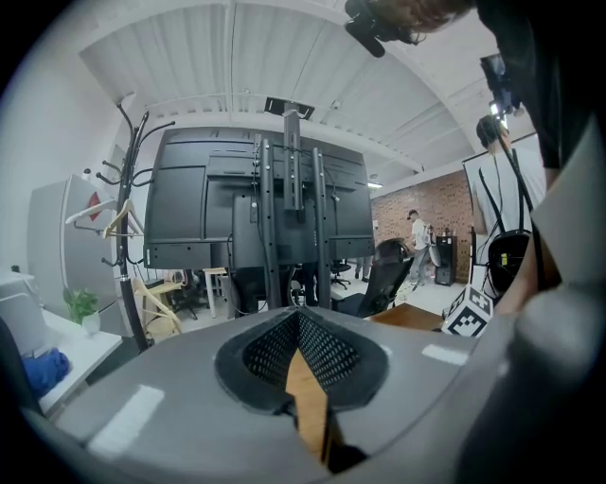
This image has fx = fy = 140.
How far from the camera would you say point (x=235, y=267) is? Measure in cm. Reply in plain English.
The camera is separated from point (x=235, y=267) by 51 cm.

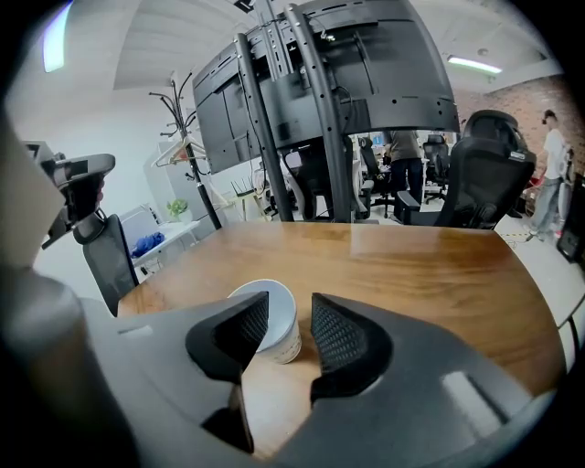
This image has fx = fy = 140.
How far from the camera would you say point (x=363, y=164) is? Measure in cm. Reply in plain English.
The camera is separated from point (x=363, y=164) by 239 cm.

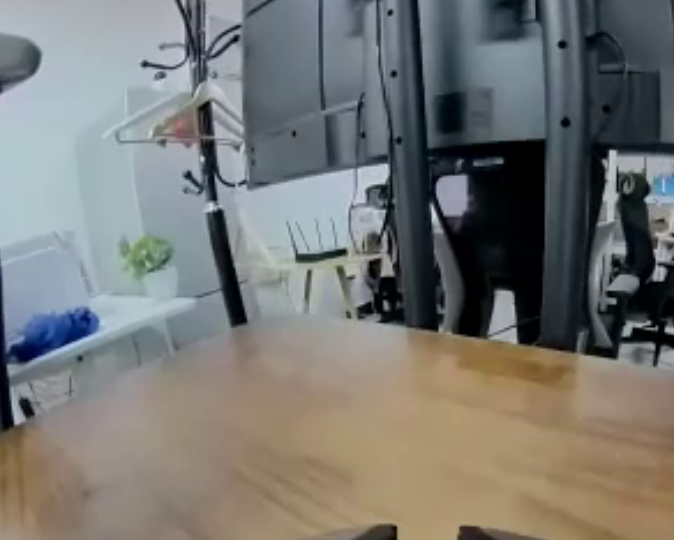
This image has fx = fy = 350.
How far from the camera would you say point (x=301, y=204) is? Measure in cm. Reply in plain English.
The camera is separated from point (x=301, y=204) by 206 cm.

